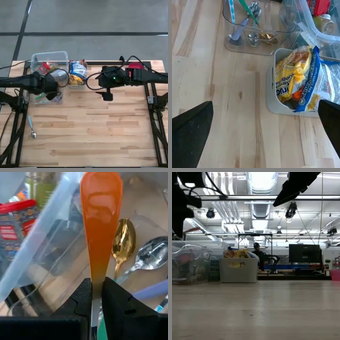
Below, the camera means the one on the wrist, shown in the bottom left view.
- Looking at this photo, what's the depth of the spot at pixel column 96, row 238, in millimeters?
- Seen from the camera, the spot at pixel column 96, row 238 lies at a depth of 75 mm.
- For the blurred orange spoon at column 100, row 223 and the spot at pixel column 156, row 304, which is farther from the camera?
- Ranking the blurred orange spoon at column 100, row 223 and the spot at pixel column 156, row 304 by depth, the farther comes out as the spot at pixel column 156, row 304.
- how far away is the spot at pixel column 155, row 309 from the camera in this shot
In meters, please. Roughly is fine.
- The spot at pixel column 155, row 309 appears at a camera distance of 0.22 m.
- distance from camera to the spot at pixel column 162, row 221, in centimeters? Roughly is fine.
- From where the picture was taken, the spot at pixel column 162, row 221 is about 23 cm away.
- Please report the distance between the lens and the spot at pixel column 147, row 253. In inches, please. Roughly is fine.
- The z-distance from the camera to the spot at pixel column 147, row 253 is 9 in.
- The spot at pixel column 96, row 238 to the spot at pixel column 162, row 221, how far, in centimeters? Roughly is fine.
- Straight-line distance, the spot at pixel column 96, row 238 to the spot at pixel column 162, row 221: 19 cm.
